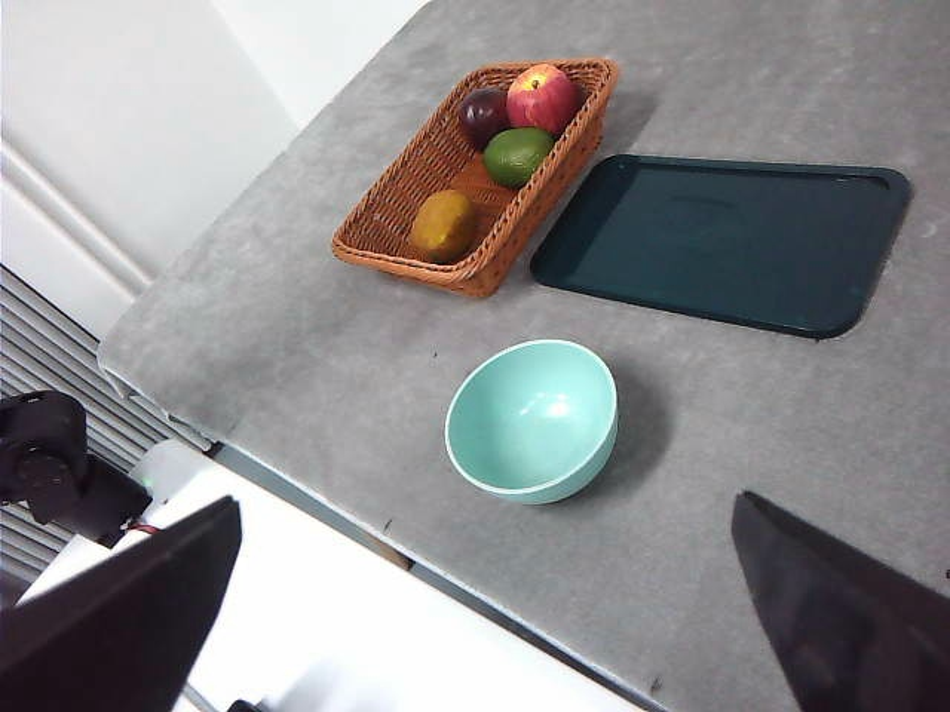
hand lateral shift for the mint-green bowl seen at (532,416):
34 mm to the right.
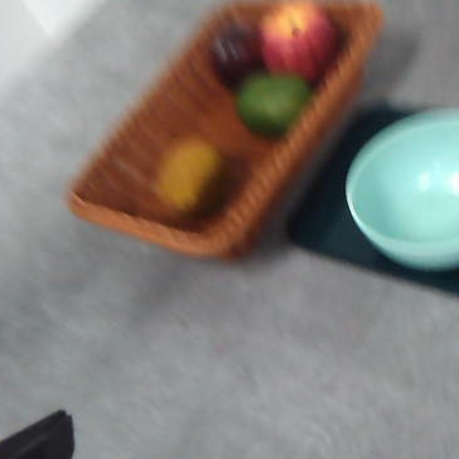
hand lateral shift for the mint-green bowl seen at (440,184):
120 mm to the right.
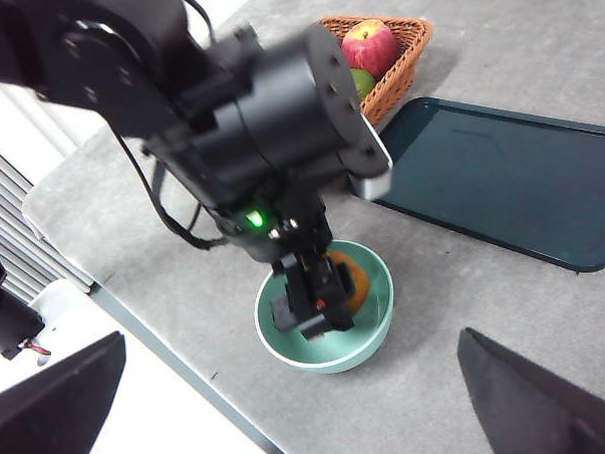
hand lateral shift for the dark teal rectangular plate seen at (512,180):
214 mm to the right.
